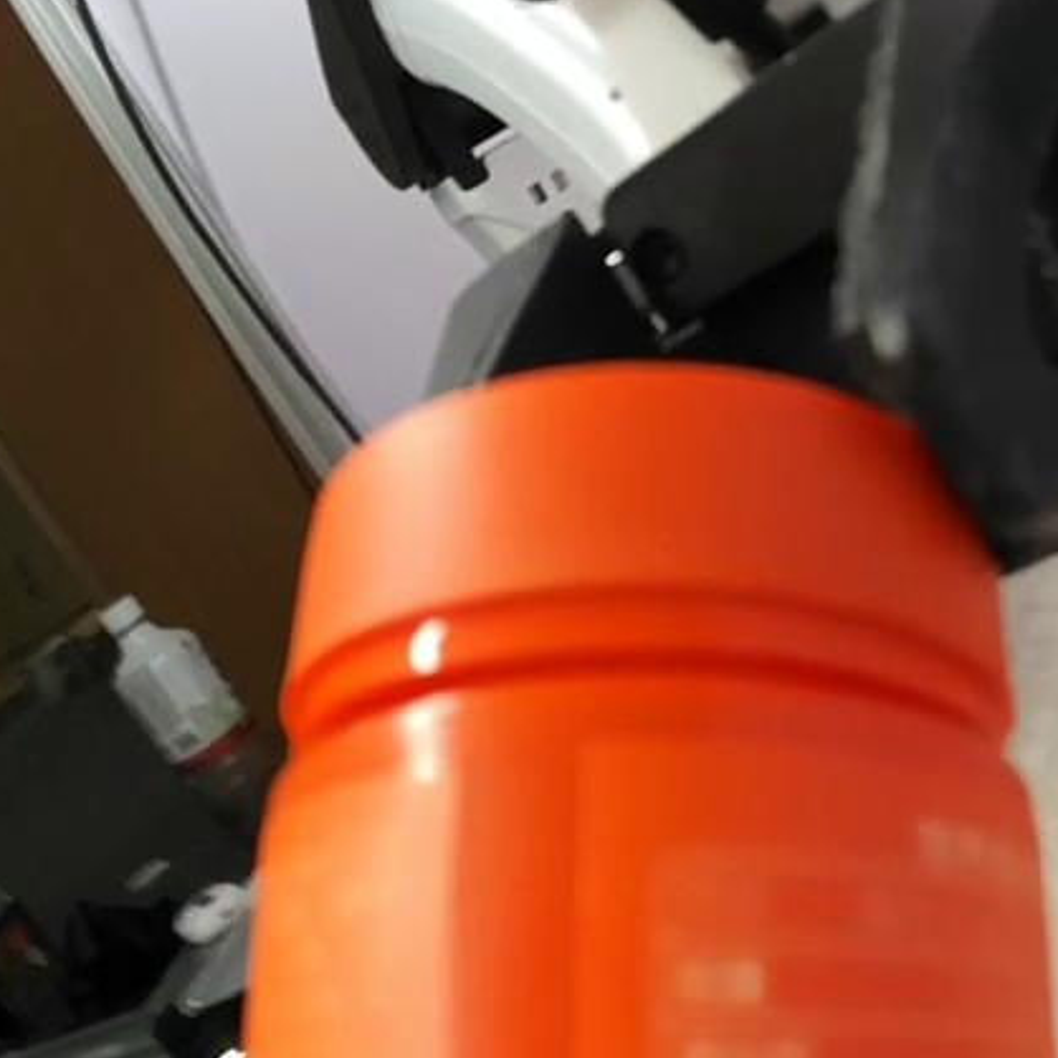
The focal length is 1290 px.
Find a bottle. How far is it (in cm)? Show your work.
Location: (170, 687)
Edge pixels: (155, 742), (231, 687)
Apparent size = √((231 − 155)² + (742 − 687)²) = 94 px
Physical size ≈ 7.0 cm
Distance = focal length × physical size ÷ apparent size = 1290 × 7.0 ÷ 94 = 96.1 cm
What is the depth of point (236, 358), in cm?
78.4
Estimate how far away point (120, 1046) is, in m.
0.756
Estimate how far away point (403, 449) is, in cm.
7.7
